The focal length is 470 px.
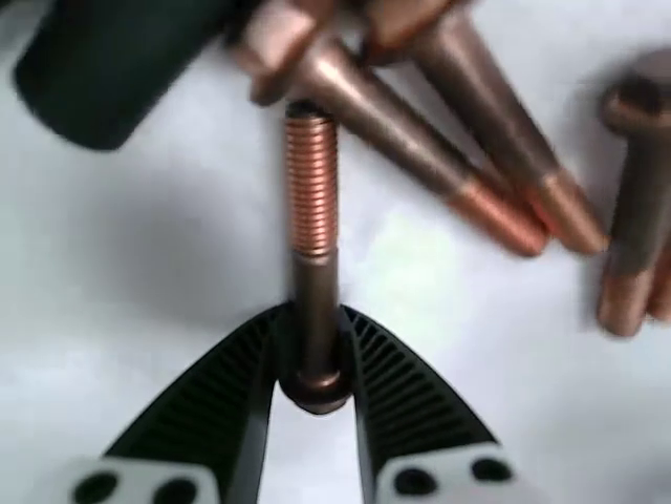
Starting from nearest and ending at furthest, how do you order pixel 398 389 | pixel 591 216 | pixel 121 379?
pixel 398 389 → pixel 591 216 → pixel 121 379

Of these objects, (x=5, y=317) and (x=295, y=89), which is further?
(x=5, y=317)

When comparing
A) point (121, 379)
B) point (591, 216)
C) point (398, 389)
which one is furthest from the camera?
point (121, 379)

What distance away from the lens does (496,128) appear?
0.103 m

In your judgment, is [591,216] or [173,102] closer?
[173,102]

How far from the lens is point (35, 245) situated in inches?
4.64

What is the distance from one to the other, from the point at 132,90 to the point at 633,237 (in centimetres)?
12.2

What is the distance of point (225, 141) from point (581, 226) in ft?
0.293

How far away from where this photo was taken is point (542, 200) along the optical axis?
0.376 feet

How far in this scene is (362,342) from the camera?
11.7 centimetres

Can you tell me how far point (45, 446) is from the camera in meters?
0.173

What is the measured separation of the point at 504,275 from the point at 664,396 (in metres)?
0.091

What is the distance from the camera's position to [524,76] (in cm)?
10.6

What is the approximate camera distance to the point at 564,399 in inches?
6.50

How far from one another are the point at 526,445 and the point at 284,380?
112mm

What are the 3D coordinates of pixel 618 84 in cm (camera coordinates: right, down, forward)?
(6.4, -3.8, 10.7)

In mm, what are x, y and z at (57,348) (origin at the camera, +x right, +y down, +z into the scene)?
(-83, 28, 141)

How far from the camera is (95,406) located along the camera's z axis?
6.28 inches

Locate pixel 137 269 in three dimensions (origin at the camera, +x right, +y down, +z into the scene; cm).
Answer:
(-5.2, 0.5, 12.3)

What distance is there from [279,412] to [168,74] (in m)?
0.118

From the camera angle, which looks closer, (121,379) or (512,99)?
(512,99)

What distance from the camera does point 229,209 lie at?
0.113m

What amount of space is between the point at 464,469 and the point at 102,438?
14.6 centimetres
